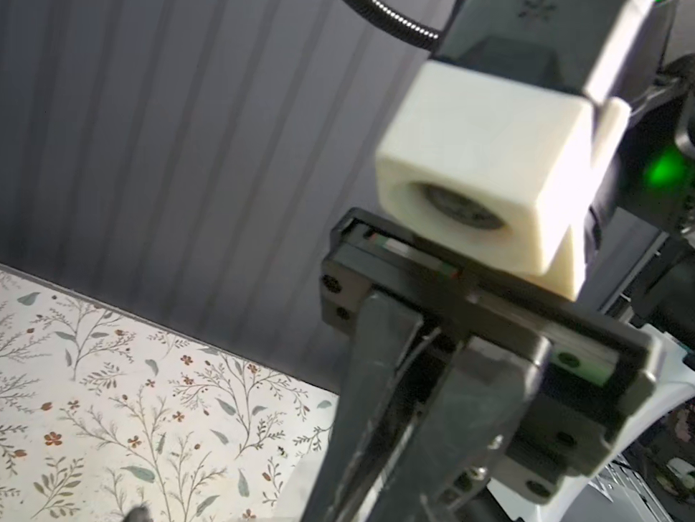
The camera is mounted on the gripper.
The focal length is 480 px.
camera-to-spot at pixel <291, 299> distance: 28.4 inches.
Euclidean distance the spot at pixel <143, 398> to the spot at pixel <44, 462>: 5.1 inches.
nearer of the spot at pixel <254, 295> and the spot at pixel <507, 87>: The spot at pixel <507, 87>.
